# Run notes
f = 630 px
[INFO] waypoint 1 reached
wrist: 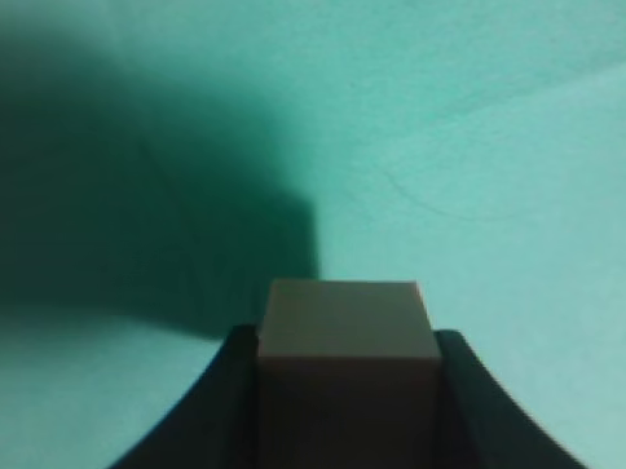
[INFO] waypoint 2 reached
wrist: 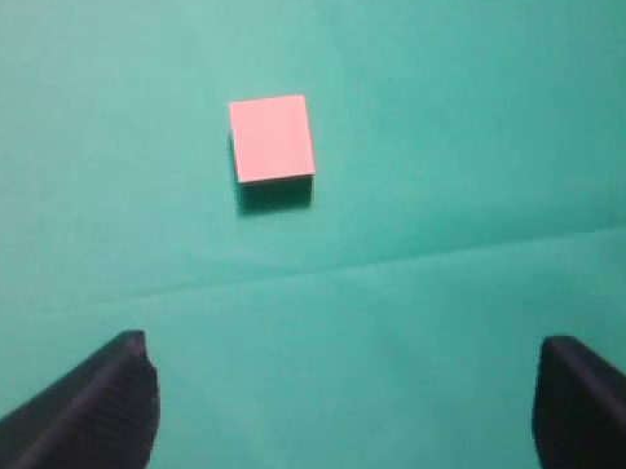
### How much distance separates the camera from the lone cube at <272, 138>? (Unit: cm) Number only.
23.8

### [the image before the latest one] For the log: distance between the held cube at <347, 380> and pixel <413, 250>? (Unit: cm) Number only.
6.3

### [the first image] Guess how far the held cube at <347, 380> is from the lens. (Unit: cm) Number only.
10.3

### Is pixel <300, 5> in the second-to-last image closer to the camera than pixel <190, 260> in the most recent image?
yes

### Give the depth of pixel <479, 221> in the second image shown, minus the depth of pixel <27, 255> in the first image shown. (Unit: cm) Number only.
12.2

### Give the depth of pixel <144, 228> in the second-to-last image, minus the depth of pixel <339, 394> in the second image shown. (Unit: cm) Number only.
-12.0

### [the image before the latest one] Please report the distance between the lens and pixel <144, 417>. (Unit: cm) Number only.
15.8

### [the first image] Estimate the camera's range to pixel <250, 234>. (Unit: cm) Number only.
15.4

